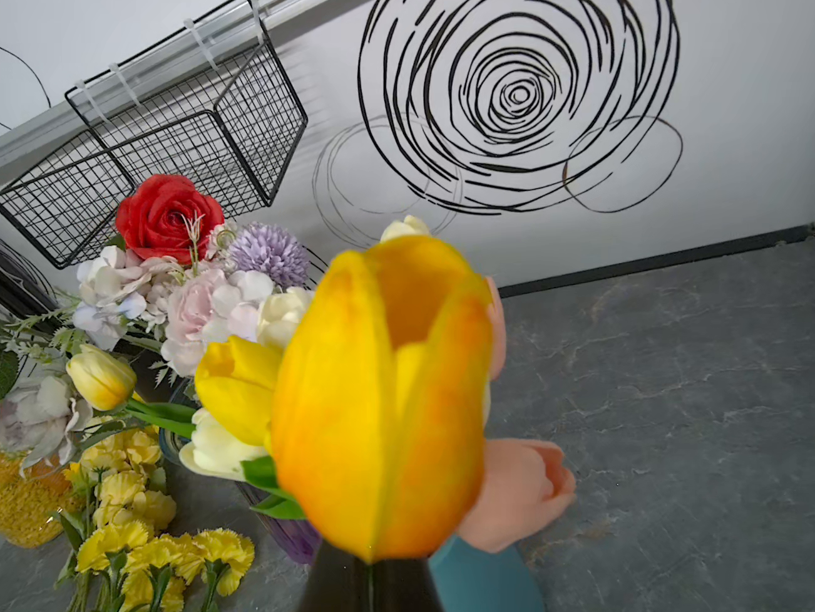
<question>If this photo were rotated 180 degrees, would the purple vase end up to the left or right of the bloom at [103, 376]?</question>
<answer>left</answer>
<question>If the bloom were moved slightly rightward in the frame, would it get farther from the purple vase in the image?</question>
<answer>no</answer>
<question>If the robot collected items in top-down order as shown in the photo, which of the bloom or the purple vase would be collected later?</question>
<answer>the purple vase</answer>
